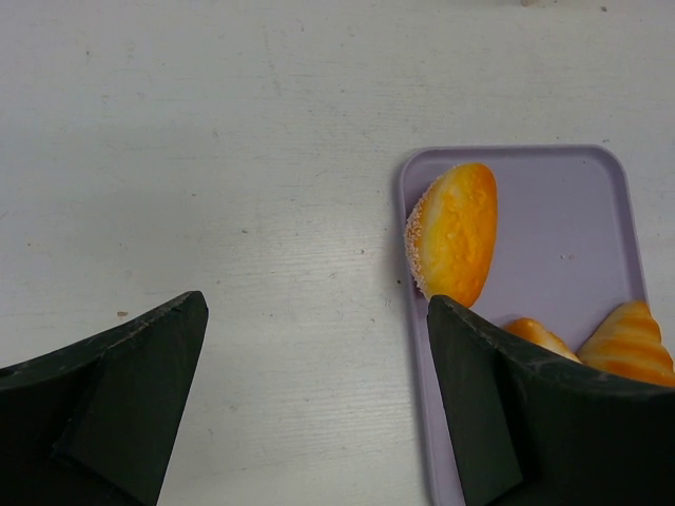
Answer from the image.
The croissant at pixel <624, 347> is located 306 millimeters from the end effector's fingertips.
